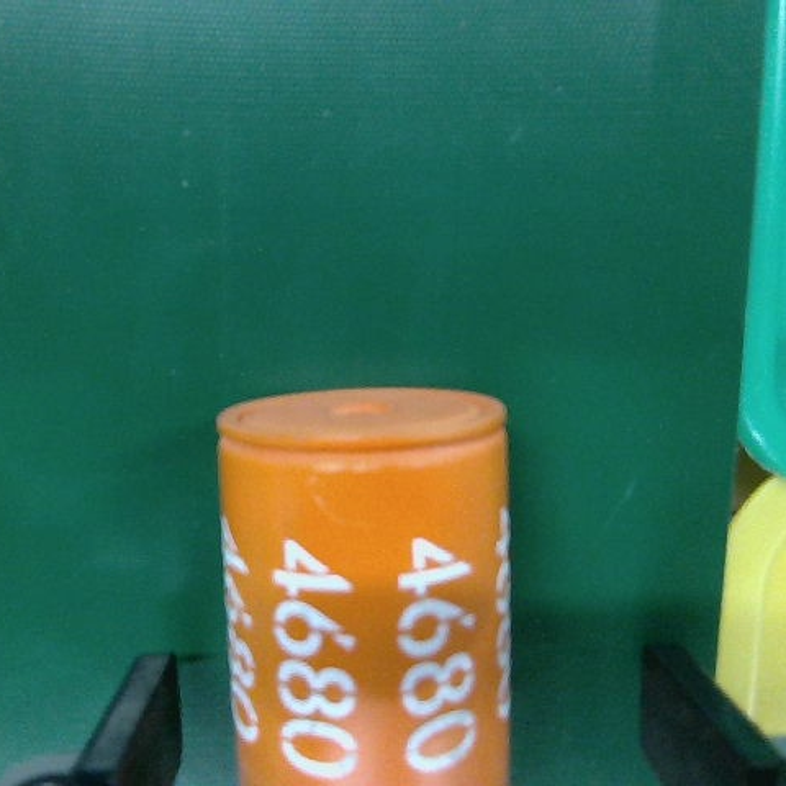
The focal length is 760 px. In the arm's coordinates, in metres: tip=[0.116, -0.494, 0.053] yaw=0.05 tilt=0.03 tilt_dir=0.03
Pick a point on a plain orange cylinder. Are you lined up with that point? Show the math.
Plain orange cylinder: pixel (365, 514)
Where the gripper would land: (404, 667)
Error right in the picture ≈ -0.009 m
Error up in the picture ≈ 0.044 m
Picture right, in the arm's axes = (cos(yaw), sin(yaw)) = (cos(0.05), sin(0.05)) = (0.999, 0.050)
Picture up, in the arm's axes = (-sin(yaw), cos(yaw)) = (-0.050, 0.999)
Move = error right · picture right + error up · picture up = -0.009 · (0.999, 0.050) + 0.044 · (-0.050, 0.999) = (-0.011, 0.044) m
Goal = tip + move = (0.116, -0.494) + (-0.011, 0.044) = (0.105, -0.450) m
Distance to move = √((-0.011)² + 0.044²) = 0.045 m
Lined up (within 0.02 m)? 0.045 ≥ 0.02, so no
